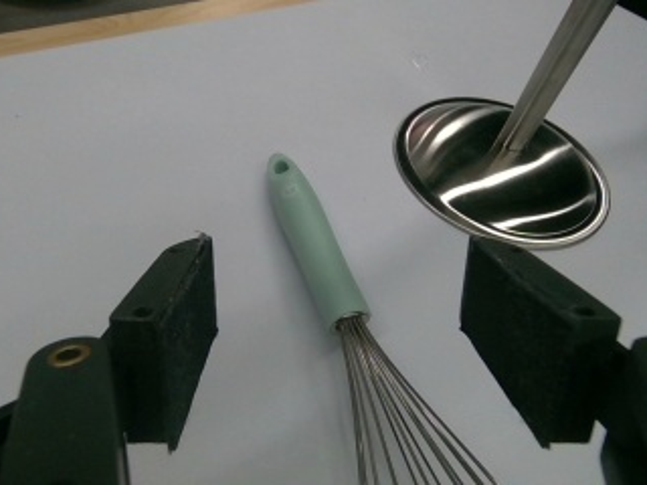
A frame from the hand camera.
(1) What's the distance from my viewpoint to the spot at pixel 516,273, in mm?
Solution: 86
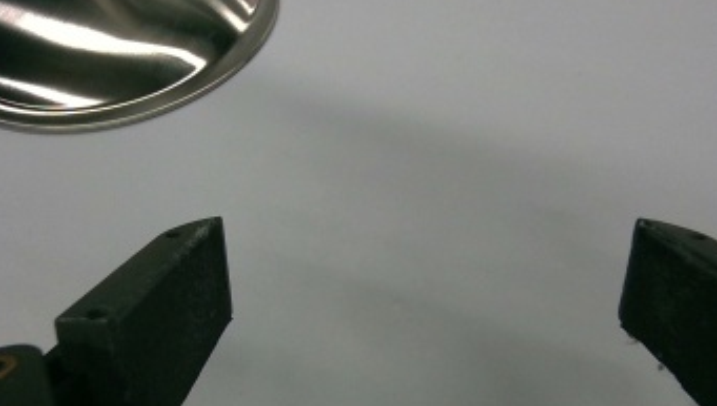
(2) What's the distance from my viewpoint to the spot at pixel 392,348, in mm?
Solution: 126
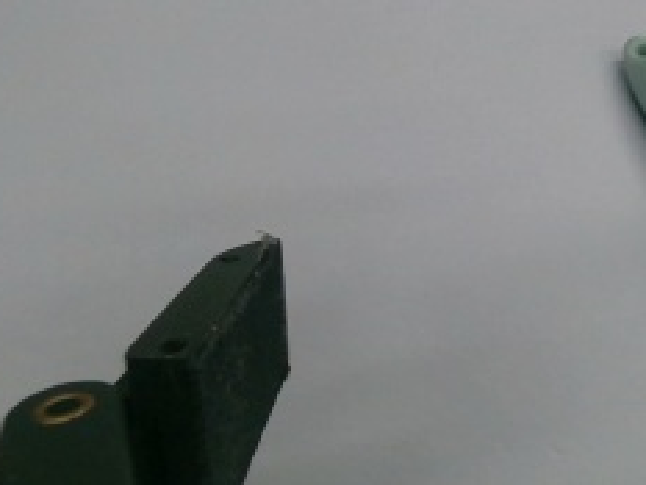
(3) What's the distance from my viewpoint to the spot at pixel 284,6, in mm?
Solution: 274
